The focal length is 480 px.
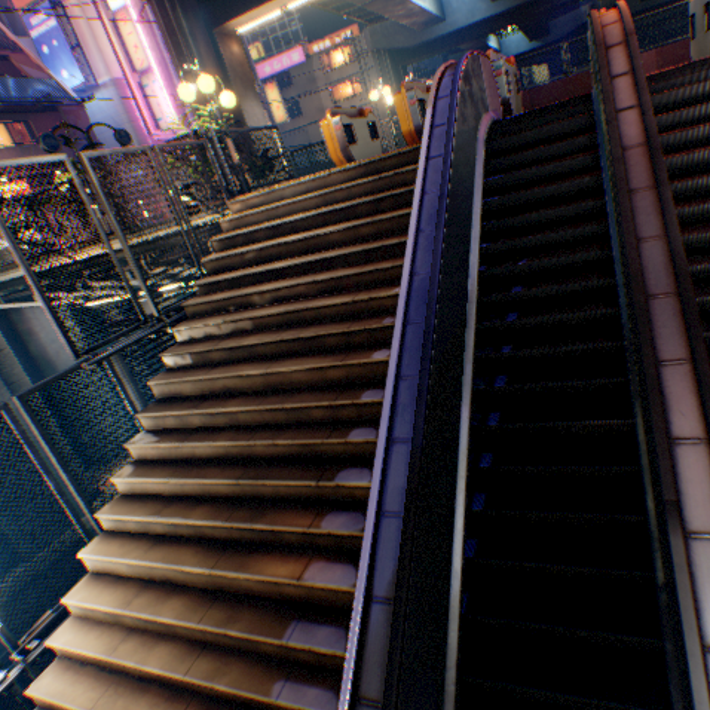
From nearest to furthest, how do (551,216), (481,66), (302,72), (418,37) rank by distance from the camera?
(551,216) < (481,66) < (418,37) < (302,72)

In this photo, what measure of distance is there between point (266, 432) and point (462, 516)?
7.87ft

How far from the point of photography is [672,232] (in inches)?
135

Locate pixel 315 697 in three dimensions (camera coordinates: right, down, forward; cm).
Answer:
(-29, 268, 386)

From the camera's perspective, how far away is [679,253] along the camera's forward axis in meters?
3.34

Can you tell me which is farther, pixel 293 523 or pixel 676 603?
pixel 293 523

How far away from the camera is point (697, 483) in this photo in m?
2.69

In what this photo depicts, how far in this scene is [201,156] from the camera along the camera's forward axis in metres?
8.56

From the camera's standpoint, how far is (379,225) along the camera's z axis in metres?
6.26

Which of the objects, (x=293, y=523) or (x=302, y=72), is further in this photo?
(x=302, y=72)

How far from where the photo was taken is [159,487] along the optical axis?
592 cm

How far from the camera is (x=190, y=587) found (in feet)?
16.7

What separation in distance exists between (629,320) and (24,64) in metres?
33.9

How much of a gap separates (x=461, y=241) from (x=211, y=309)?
391 cm

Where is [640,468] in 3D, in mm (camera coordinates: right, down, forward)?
(2294, 908, 3631)

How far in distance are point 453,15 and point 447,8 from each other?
2.09 feet

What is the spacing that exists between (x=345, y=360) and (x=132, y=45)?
3474cm

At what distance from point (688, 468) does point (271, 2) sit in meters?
20.5

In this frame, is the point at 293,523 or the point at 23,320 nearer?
the point at 293,523

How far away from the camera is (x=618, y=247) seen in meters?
4.54

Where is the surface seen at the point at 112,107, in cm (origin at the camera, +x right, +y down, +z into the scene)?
(-1524, -1575, 3126)

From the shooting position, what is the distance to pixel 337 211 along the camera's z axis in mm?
6813

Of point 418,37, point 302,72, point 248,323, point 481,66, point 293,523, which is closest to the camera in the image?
point 293,523
